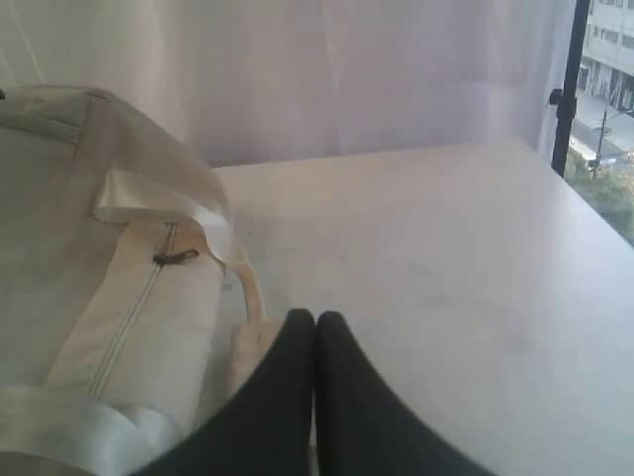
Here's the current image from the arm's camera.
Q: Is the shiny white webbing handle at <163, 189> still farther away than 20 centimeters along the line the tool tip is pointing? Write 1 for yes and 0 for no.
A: 1
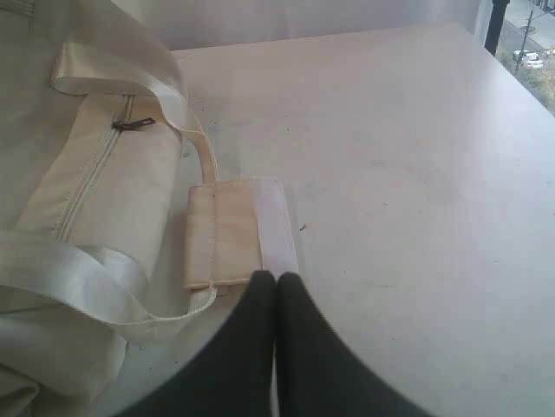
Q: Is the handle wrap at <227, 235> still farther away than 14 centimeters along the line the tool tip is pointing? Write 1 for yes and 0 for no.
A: 1
